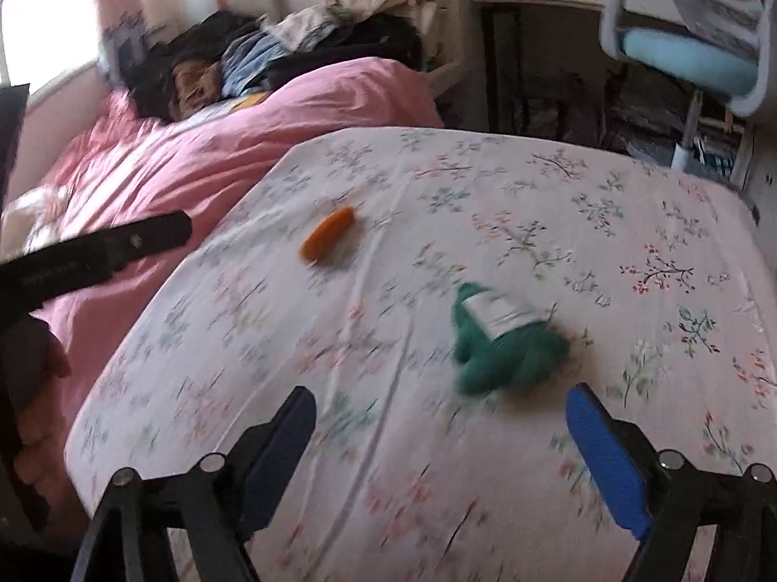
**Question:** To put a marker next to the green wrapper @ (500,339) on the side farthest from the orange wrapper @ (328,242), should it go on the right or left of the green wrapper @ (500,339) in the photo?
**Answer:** right

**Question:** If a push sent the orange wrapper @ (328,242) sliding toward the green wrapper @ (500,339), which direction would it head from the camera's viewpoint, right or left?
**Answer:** right

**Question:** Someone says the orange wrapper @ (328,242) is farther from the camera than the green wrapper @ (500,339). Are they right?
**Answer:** yes

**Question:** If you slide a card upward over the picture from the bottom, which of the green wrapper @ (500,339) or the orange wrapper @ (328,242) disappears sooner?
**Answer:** the green wrapper

